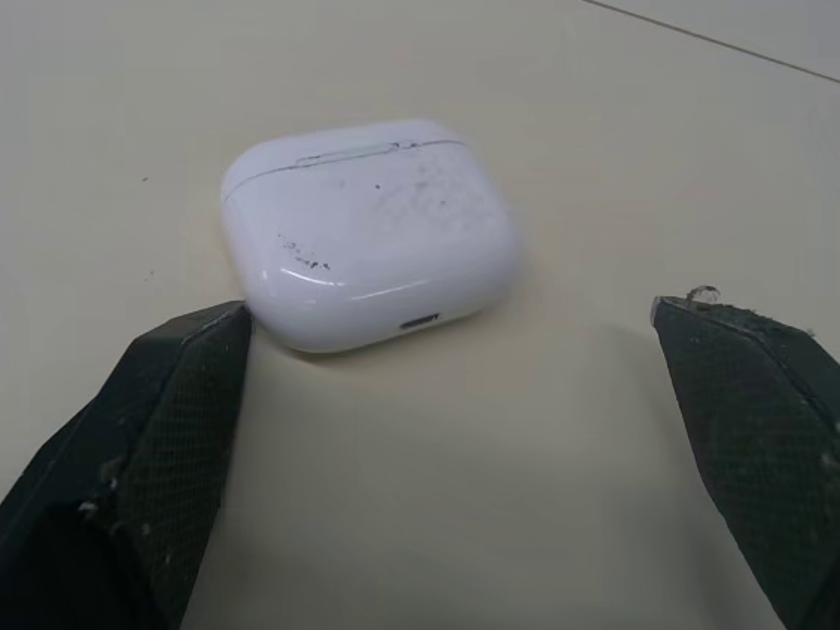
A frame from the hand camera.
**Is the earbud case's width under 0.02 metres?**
no

